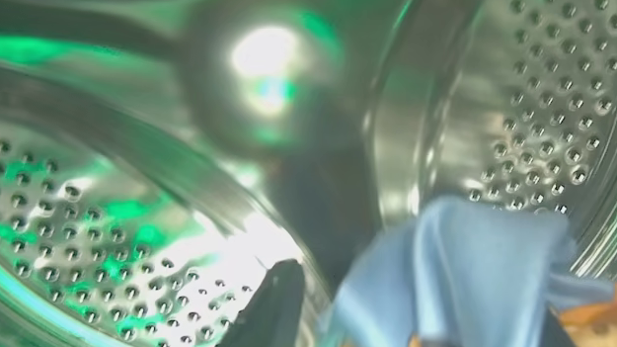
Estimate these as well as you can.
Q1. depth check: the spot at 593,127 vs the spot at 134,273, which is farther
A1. the spot at 134,273

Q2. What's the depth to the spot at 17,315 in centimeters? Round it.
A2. 35 centimetres

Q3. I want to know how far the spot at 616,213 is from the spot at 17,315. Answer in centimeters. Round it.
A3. 40 centimetres

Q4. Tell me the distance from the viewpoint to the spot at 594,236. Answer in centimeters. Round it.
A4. 30 centimetres

